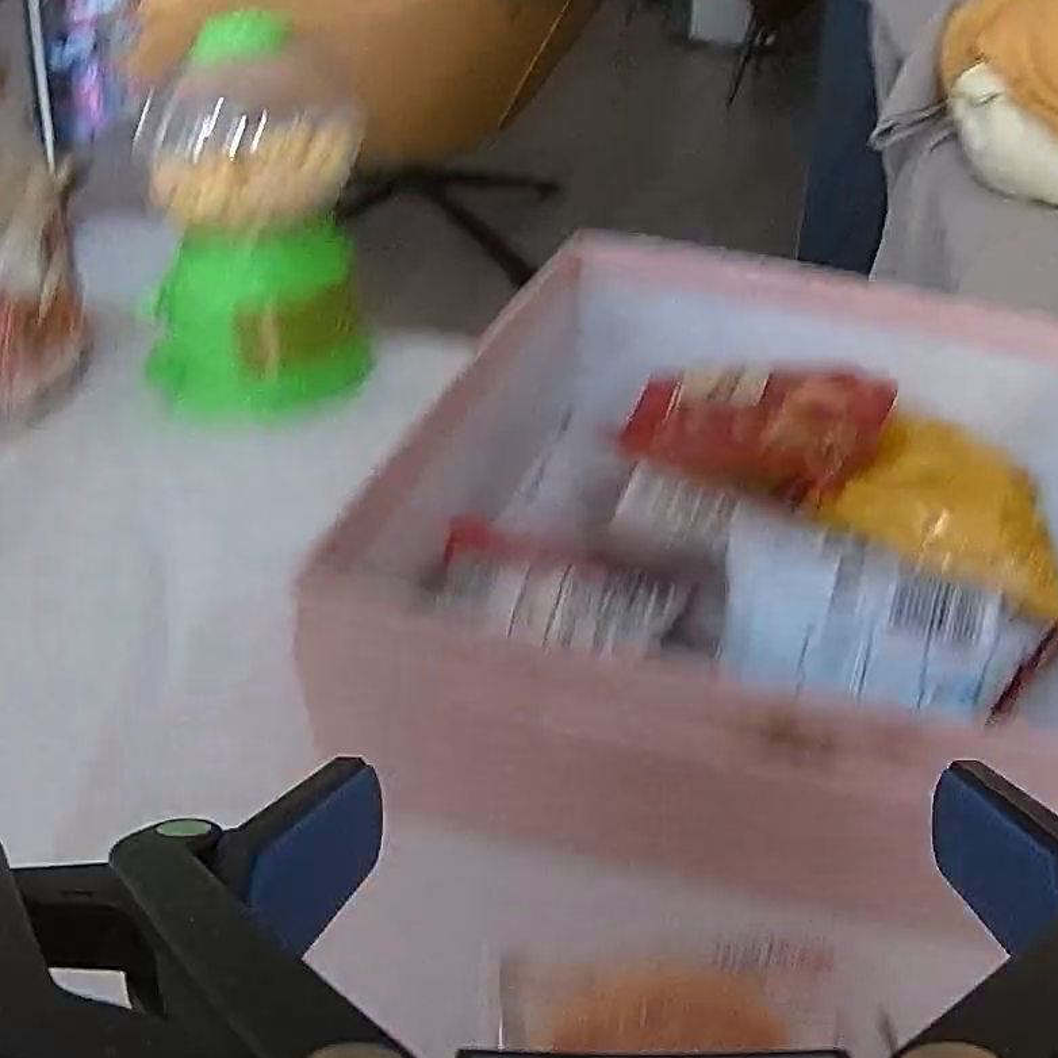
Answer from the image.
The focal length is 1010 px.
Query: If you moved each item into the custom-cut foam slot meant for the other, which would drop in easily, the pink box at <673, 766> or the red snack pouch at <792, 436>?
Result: the red snack pouch
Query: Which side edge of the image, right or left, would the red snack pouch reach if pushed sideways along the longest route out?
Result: left
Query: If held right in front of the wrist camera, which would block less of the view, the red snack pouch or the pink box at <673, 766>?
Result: the red snack pouch
